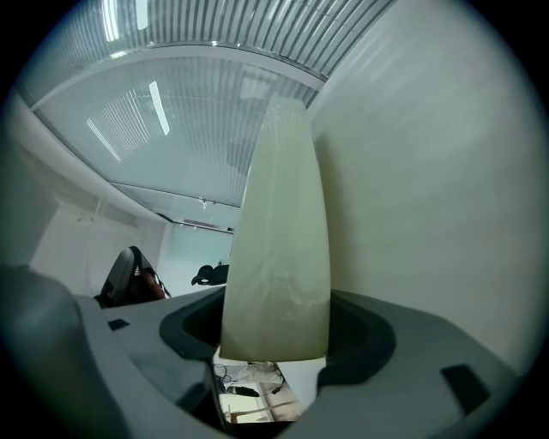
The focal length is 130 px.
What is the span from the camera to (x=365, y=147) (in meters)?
0.116

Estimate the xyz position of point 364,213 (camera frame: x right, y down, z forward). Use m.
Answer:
(0.088, -0.008, 0.113)

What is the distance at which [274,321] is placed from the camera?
60 millimetres

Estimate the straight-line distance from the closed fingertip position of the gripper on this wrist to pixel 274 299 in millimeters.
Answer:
45

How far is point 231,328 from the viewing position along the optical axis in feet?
0.188

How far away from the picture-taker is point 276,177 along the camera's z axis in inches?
3.52

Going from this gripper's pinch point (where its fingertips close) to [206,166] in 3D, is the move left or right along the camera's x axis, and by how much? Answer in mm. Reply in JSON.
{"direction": "left", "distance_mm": 367}

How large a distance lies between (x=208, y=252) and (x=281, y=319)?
297.1 cm

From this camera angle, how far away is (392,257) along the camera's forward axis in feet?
0.257

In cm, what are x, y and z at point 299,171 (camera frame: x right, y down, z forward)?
(1.8, -3.8, 9.3)

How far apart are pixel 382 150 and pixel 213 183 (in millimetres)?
878

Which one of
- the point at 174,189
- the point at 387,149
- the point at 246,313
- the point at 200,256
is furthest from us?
the point at 200,256

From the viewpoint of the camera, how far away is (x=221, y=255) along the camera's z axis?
2.653 meters

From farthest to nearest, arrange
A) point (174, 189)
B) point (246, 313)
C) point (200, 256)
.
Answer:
point (200, 256), point (174, 189), point (246, 313)

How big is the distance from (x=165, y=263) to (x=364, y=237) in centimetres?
335.0

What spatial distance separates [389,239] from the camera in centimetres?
8.4

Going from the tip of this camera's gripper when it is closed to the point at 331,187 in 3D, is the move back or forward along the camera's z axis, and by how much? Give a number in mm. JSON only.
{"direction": "forward", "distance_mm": 64}

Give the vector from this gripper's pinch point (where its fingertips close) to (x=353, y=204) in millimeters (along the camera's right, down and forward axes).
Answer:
(92, -71, 21)

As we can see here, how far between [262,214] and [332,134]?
0.652 feet

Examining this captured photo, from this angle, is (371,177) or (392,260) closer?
(392,260)

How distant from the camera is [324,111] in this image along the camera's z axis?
20.6 centimetres

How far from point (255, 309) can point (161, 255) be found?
334.8cm

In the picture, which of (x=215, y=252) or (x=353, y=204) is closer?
(x=353, y=204)

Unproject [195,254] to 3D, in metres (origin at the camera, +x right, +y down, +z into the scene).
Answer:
(-1.719, 0.715, 2.483)

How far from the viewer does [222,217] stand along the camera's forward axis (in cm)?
150.3

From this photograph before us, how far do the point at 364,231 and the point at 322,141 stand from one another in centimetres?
18.4

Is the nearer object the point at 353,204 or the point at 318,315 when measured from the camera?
the point at 318,315
